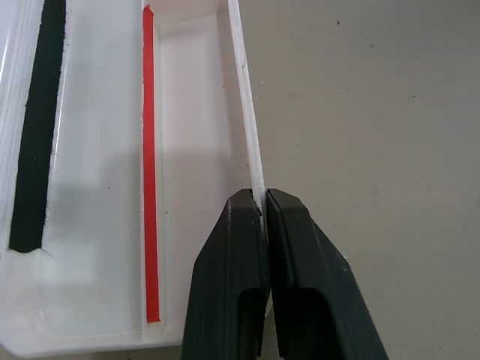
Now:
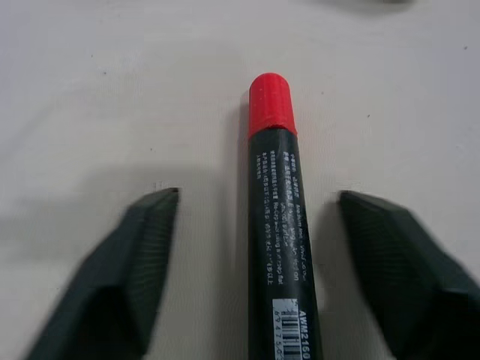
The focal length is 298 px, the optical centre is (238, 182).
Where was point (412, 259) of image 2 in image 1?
on the gripper
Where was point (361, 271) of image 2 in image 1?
on the gripper
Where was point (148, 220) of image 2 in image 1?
on the gripper
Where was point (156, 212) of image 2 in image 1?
on the gripper
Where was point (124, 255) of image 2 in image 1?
on the gripper
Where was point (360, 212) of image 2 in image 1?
on the gripper
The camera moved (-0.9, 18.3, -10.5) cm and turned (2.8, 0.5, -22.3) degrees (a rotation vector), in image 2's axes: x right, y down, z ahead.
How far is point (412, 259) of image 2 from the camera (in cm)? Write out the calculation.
Match in image 1: it moves with the camera, so can't triangulate
Depth by eye ~ 6.3 cm
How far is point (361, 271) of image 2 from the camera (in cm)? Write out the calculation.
Match in image 1: it moves with the camera, so can't triangulate
Depth by eye ~ 8.4 cm
